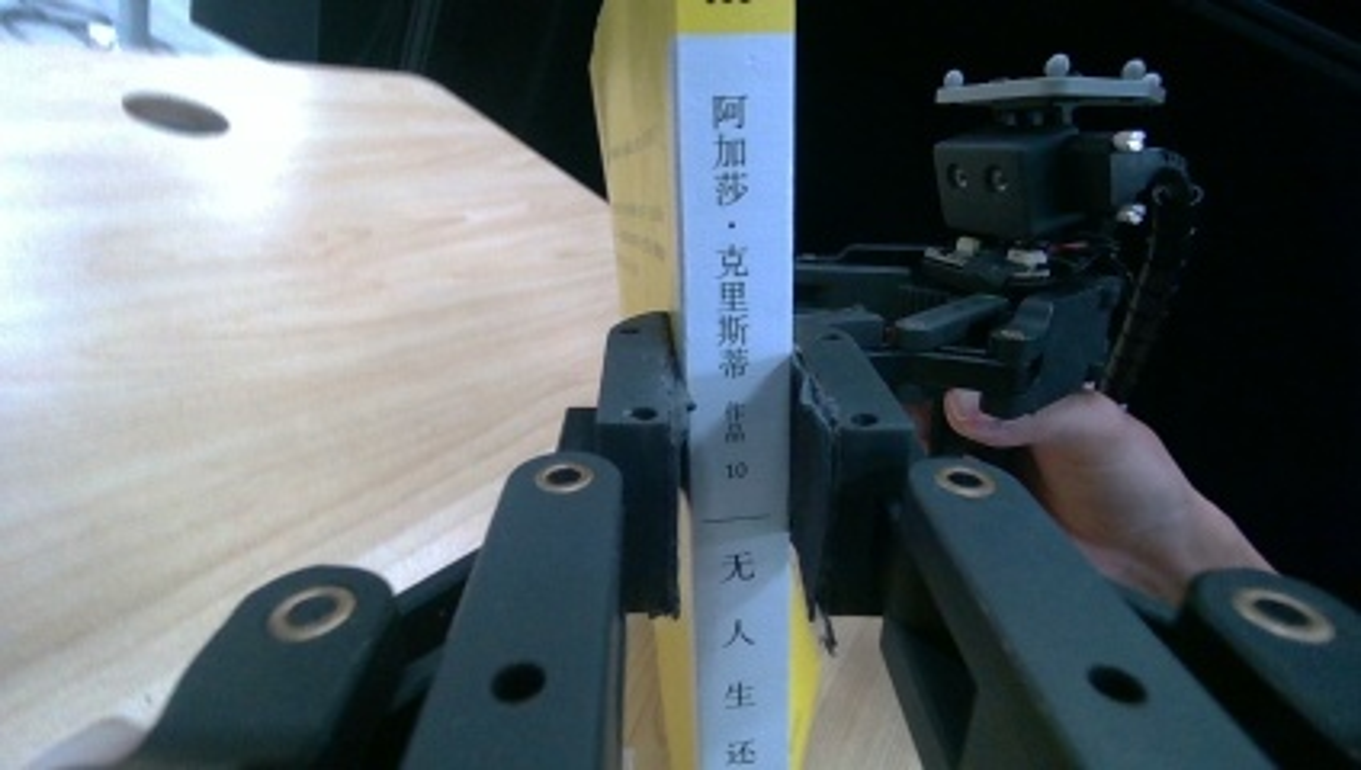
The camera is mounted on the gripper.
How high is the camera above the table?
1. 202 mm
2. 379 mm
1
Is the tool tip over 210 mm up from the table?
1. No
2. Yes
1
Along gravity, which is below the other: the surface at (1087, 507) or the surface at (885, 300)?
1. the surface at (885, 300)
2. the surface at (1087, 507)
2
